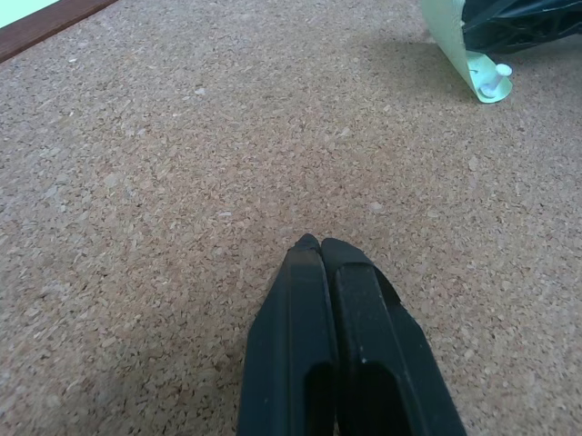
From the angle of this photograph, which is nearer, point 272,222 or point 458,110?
point 272,222

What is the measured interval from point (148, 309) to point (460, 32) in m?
0.147

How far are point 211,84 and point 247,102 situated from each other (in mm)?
19

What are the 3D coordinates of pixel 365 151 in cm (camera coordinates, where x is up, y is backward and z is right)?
(2.6, -13.2, 2.7)

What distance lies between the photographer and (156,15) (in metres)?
0.174

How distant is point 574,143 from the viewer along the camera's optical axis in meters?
0.145

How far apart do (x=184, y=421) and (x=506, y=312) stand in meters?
0.089

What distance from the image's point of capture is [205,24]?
172mm

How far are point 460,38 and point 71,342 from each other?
0.166 meters

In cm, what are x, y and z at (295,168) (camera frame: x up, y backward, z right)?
(1.8, -12.4, 0.1)

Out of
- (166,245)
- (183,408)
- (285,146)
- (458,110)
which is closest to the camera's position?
(183,408)

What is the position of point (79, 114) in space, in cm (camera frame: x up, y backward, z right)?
(3.9, -13.1, -7.8)

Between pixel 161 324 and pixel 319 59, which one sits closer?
pixel 161 324

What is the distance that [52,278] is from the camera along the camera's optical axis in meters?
0.095

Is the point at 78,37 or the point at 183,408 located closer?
the point at 183,408

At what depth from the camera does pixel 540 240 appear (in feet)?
0.379

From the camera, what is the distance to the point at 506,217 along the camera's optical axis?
0.392 ft

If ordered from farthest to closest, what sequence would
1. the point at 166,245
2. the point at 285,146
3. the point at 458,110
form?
the point at 458,110
the point at 285,146
the point at 166,245

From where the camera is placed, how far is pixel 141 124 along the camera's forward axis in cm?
13.0

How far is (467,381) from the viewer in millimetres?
89

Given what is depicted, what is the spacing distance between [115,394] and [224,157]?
3.04 inches

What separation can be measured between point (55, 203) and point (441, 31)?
16.1cm

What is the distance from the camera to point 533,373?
9.1 cm
